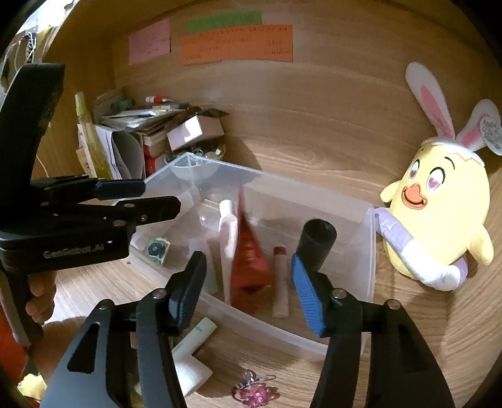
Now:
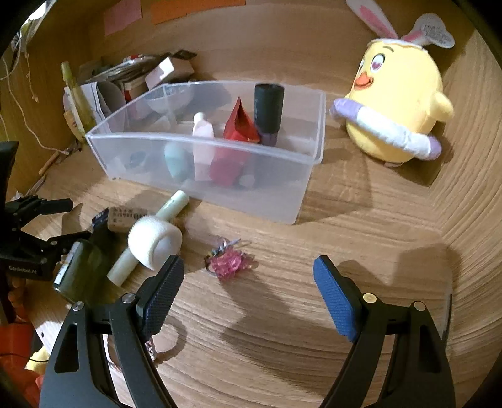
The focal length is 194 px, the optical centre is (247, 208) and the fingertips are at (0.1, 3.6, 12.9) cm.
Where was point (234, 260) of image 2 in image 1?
[259, 394]
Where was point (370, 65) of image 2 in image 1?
[426, 180]
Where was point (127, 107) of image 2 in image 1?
[151, 180]
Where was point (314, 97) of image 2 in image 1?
[360, 208]
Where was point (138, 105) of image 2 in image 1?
[162, 174]
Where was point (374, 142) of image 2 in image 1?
[409, 270]
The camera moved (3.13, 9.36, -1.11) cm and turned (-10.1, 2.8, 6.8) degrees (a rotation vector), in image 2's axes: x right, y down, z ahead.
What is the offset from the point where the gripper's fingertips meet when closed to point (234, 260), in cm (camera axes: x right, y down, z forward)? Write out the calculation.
Same point in image 1: (259, 394)
Lens distortion: too large to triangulate
Depth by eye ≈ 14.4 cm
Right of the camera = (x - centre x) · depth / focal length = (234 - 247) · 14.4 / 194 = -1.0 cm
Down from the camera = (y - centre y) · depth / focal length = (260 - 208) · 14.4 / 194 = 3.9 cm
Offset = (right, down, depth) - fingertips = (-1.0, 3.9, 14.4) - (0.1, 3.6, 12.9) = (-1.1, 0.3, 1.5) cm
Between the fingers? maybe
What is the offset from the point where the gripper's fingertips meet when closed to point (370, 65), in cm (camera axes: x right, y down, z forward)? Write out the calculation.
Same point in image 1: (426, 180)
Lens distortion: too large to triangulate
Depth by eye ≈ 14.9 cm
Right of the camera ≈ 14.8 cm
Down from the camera ≈ -17.1 cm
Offset = (right, down, depth) - fingertips = (14.8, -17.1, 14.9) - (0.1, 3.6, 12.9) = (14.7, -20.7, 2.0) cm
Between the fingers? no
